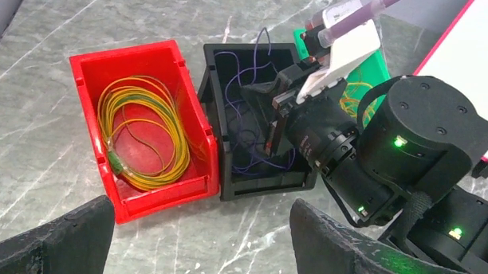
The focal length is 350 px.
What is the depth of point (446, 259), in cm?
24.2
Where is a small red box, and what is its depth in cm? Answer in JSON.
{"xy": [153, 60], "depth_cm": 40.4}
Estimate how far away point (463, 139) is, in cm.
21.1
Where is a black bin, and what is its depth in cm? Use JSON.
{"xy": [285, 175], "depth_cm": 41.0}
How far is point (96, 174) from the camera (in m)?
0.41
